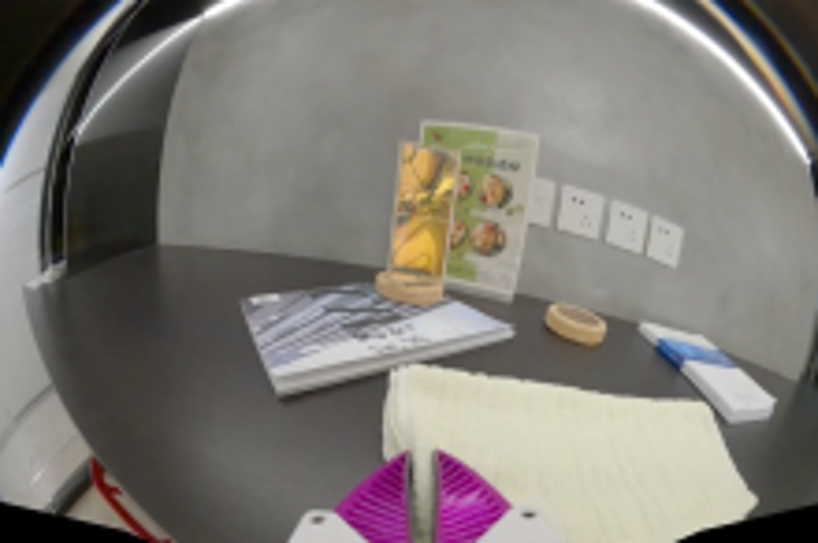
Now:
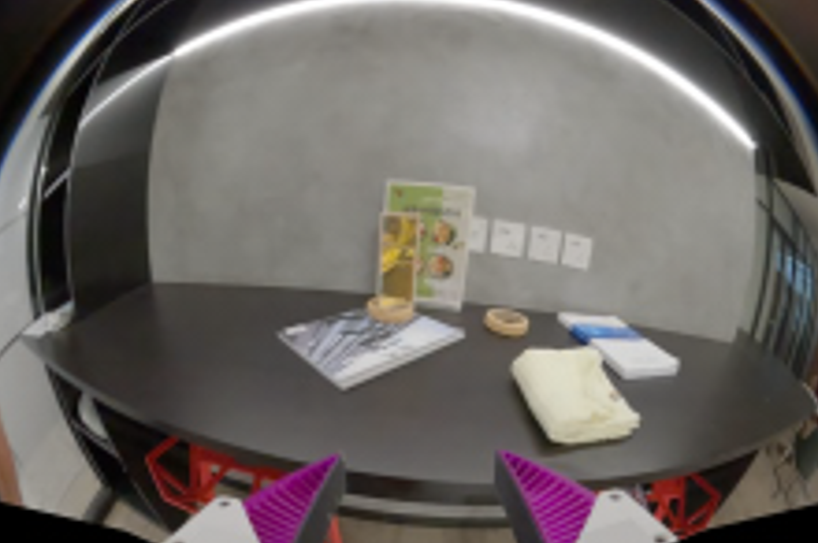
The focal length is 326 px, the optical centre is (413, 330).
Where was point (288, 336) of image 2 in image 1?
[250, 306]
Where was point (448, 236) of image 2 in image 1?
[500, 195]
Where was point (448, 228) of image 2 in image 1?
[501, 185]
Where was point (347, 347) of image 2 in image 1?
[321, 329]
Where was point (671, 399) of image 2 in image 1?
[771, 455]
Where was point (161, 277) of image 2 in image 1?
[167, 239]
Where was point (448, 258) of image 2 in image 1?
[499, 227]
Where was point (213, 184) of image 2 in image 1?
[226, 135]
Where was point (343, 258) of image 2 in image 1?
[363, 222]
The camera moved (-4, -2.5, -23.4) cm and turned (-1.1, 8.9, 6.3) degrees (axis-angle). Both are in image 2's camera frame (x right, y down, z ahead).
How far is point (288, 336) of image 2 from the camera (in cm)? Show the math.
In image 1: (250, 306)
Lens distortion: too large to triangulate
Depth ≈ 59.7 cm
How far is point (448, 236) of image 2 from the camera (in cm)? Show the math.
In image 1: (500, 195)
Lens distortion: too large to triangulate
Depth ≈ 76.1 cm
